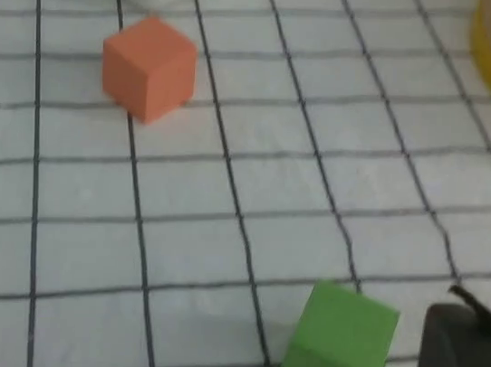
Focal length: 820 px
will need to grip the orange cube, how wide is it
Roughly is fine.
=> 5cm
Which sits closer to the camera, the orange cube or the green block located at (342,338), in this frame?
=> the green block
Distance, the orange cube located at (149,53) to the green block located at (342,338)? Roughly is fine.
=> 18cm
